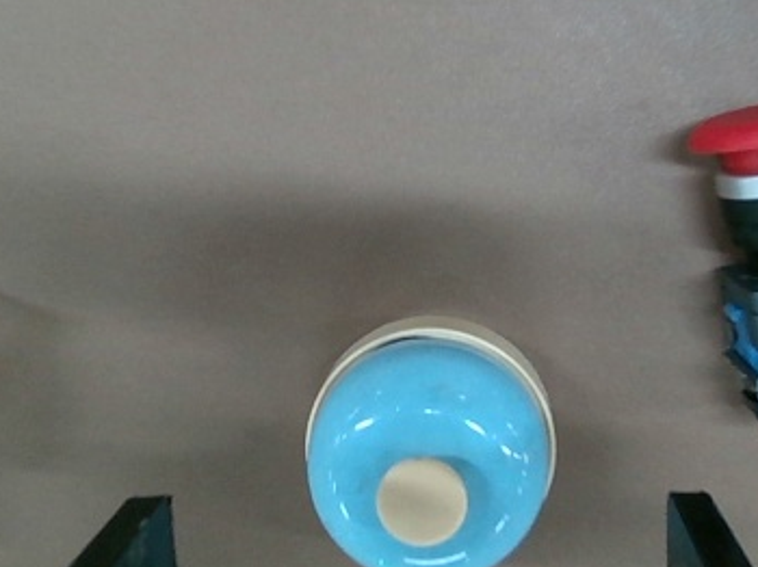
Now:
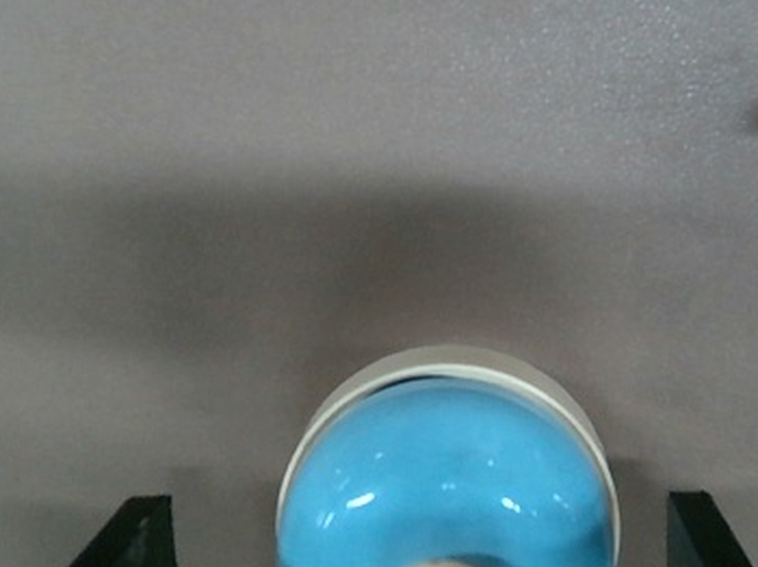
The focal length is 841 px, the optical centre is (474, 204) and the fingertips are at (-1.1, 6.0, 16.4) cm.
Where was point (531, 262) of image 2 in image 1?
[493, 255]
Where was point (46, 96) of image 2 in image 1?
[137, 132]
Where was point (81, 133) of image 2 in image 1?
[162, 159]
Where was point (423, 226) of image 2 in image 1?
[413, 227]
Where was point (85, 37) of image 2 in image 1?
[166, 89]
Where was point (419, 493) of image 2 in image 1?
[408, 416]
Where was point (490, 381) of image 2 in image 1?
[461, 341]
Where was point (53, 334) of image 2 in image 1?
[141, 307]
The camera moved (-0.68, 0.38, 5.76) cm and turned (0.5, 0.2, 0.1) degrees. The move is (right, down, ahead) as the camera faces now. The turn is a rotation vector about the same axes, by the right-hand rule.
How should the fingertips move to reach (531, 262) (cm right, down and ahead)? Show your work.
Same point in image 1: (493, 255)
Lens distortion: small
Corrected for the turn = (493, 255) rotated by (-0.5, -0.2, -0.1) degrees = (490, 262)
Shift in x = 490 - 531 = -41 px
Pixels from centre = 490 - 474 = 16 px
Depth = (focal length · move right - pixels from centre · move ahead) / shift = (841 · (-0.68) - 16 · 5.76) / (-41) = (-571.88 - 92.16) / (-41) = -664.04 / (-41) = 16.2 cm
Right of the camera = (x - centre x) · depth / focal length = (531 - 474) · 16.2 / 841 = 1.1 cm
Down from the camera = (y - centre y) · depth / focal length = (262 - 204) · 16.2 / 841 = 1.1 cm
From the fingertips = (right, down, depth) - fingertips = (1.1, 1.1, 16.2) - (-1.1, 6.0, 16.4) = (2.2, -4.9, -0.2) cm
Is that point where the fingertips would close? no
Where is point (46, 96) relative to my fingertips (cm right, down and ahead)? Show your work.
Same point in image 1: (137, 132)
Lens distortion: small
Corrected for the turn = (137, 132) rotated by (-0.5, -0.2, -0.1) degrees = (134, 140)
Shift in x = 134 - 46 = 88 px
Pixels from centre = 134 - 474 = -340 px
Depth = (focal length · move right - pixels from centre · move ahead) / shift = (841 · (-0.68) - (-340) · 5.76) / 88 = (-571.88 - (-1958.4)) / 88 = 1386.52 / 88 = 15.8 cm
Right of the camera = (x - centre x) · depth / focal length = (46 - 474) · 15.8 / 841 = -8.0 cm
Down from the camera = (y - centre y) · depth / focal length = (96 - 204) · 15.8 / 841 = -2.0 cm
From the fingertips = (right, down, depth) - fingertips = (-8.0, -2.0, 15.8) - (-1.1, 6.0, 16.4) = (-6.9, -8.0, -0.6) cm
Is that point where the fingertips would close? no
